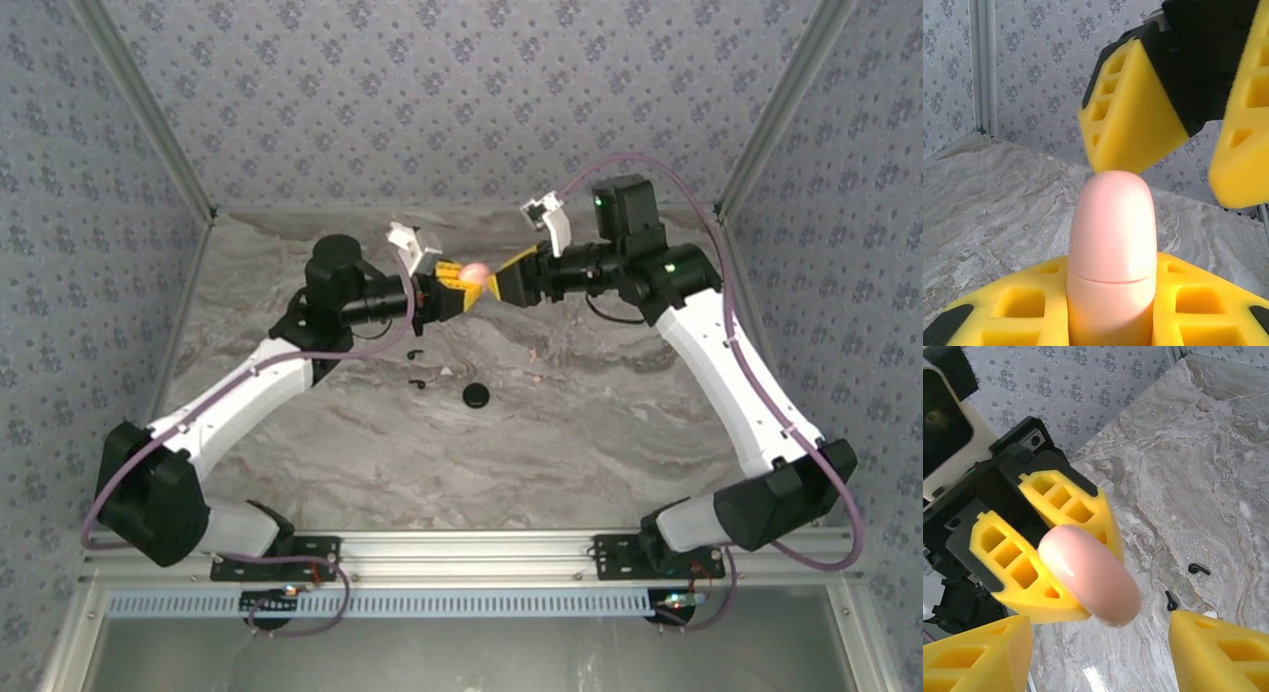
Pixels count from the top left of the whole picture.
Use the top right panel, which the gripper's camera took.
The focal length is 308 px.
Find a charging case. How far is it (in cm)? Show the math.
Pixel: (1112, 244)
Opposite edges: (1068, 258), (1156, 258)
Span in pixels = 1156 − 1068 = 88 px
True span ≈ 1.8 cm
Depth = focal length × true span / span in pixels = 308 × 1.8 / 88 = 6.3 cm
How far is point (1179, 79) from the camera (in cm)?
14.6
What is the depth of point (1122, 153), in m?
0.12
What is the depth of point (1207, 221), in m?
0.62
